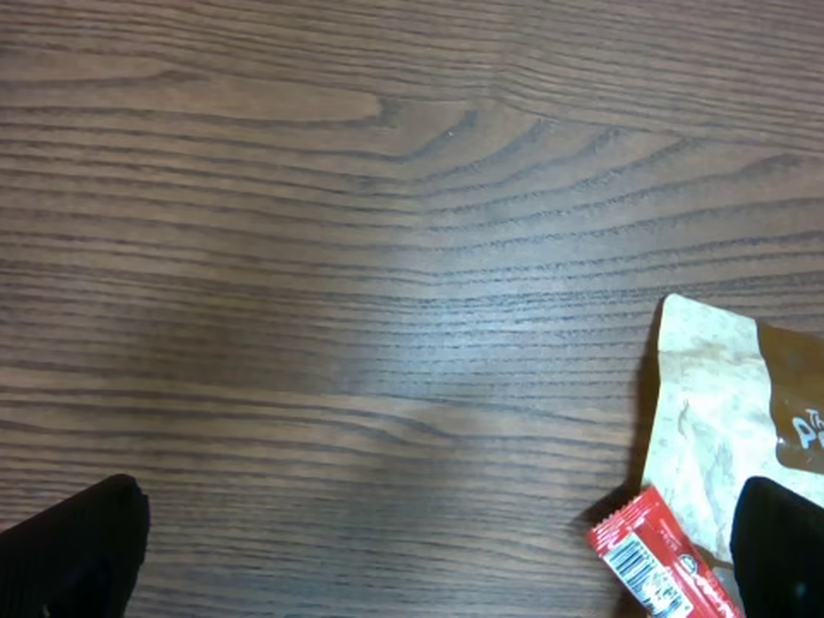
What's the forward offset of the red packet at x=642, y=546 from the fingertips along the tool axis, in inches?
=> 3.1 inches
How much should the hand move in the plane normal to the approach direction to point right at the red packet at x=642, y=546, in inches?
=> right by 3.2 inches, down by 4.0 inches
